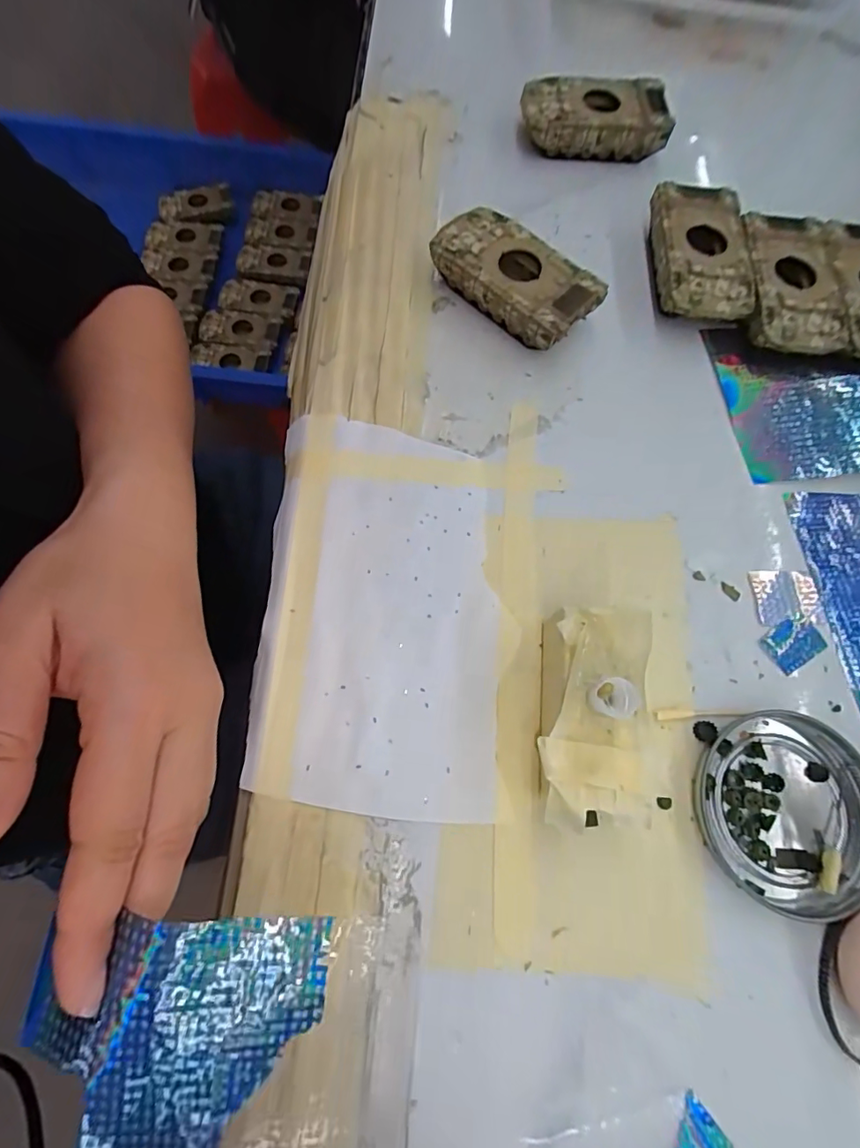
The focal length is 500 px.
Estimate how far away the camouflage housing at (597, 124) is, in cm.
34.2
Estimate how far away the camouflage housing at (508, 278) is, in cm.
29.3
